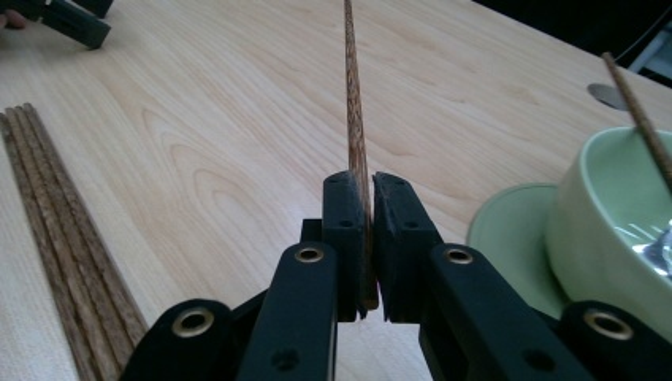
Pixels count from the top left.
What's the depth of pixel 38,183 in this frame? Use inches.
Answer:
7.6 inches
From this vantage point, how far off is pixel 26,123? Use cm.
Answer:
22.4 centimetres
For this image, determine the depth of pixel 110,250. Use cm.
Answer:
17.6 centimetres
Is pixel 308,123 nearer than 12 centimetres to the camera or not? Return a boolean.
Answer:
False
